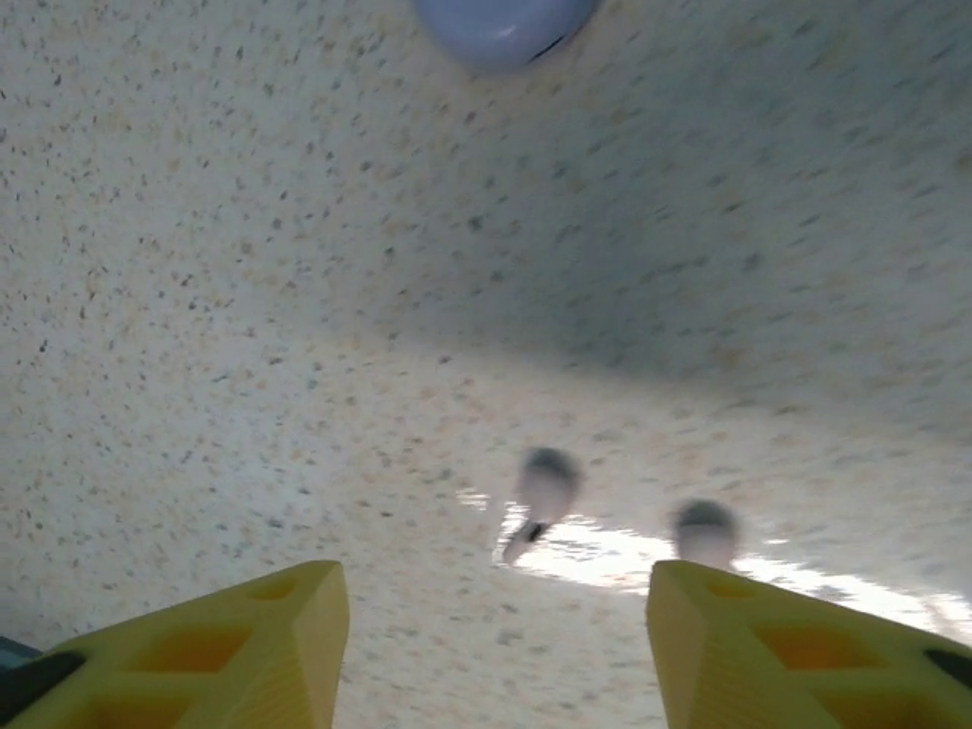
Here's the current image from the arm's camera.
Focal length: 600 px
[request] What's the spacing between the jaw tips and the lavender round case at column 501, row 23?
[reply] The fingertips are 127 millimeters from the lavender round case at column 501, row 23.
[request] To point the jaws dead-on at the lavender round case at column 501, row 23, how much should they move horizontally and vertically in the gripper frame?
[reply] The in-plane displacement from the gripper axis to the lavender round case at column 501, row 23 amounts to 1 millimeter right and 84 millimeters up.
